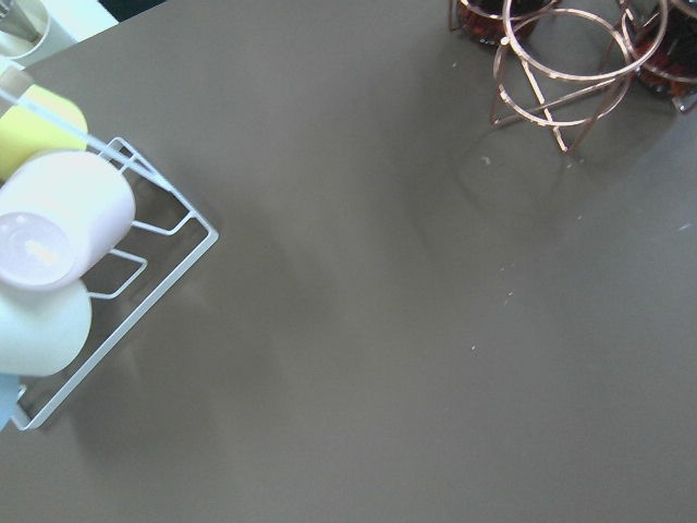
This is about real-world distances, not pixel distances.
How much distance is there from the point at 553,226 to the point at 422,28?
0.197 metres

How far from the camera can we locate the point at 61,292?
32.2 centimetres

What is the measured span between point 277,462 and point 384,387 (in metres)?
0.099

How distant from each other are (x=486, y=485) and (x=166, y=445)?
244 mm

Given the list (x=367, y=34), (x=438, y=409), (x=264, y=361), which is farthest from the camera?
(x=367, y=34)

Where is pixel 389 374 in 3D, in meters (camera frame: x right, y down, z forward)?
(0.030, 0.082, 0.378)

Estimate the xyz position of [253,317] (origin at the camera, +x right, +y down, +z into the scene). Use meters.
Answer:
(-0.076, 0.042, 0.404)

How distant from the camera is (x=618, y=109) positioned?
1.259 ft

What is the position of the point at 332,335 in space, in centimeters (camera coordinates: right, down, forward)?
(-1.3, 5.4, 39.1)

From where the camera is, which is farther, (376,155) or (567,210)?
(376,155)

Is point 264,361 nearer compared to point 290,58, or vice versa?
point 264,361

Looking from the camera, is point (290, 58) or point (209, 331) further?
point (290, 58)

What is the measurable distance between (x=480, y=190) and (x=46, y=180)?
0.292 m

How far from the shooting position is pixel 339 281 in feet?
1.303

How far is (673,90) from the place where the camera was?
1.200 feet

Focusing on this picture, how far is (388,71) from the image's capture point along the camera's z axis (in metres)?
0.421

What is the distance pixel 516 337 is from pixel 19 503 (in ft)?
1.376

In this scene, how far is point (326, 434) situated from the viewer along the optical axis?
379 millimetres

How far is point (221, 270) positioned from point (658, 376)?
13.07 inches

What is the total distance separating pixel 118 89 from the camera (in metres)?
0.465

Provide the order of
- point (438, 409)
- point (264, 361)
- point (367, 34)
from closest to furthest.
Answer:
1. point (438, 409)
2. point (264, 361)
3. point (367, 34)

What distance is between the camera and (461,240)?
1.268 ft

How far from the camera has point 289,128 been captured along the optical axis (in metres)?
0.428
